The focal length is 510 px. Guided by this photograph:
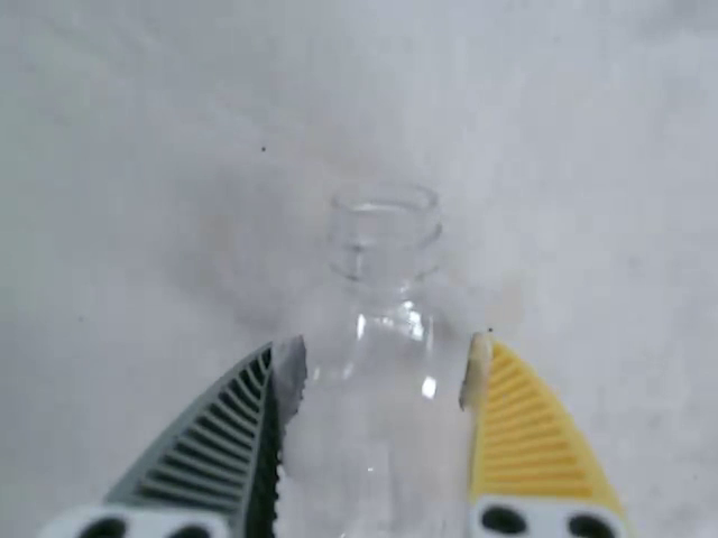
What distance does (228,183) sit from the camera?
0.12 metres

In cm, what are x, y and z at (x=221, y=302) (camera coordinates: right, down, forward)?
(-3.4, 0.8, 12.5)

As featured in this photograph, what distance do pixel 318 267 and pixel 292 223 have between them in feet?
0.04

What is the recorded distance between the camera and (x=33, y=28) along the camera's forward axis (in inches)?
4.28

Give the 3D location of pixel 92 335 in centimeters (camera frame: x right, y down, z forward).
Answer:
(-6.7, 1.6, 12.8)

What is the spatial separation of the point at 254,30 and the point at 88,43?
0.04 metres

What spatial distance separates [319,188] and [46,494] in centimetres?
11.5

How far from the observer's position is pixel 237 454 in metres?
0.09

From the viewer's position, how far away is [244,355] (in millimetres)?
127

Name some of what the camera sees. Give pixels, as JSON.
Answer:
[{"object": "clear bottle", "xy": [381, 326]}]

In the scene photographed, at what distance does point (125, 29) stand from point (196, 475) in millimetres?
92

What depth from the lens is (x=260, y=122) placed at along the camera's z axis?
11.3 centimetres

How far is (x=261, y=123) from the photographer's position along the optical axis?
0.371 ft

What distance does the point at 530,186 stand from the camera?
117mm

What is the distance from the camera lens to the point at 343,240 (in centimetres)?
12.1
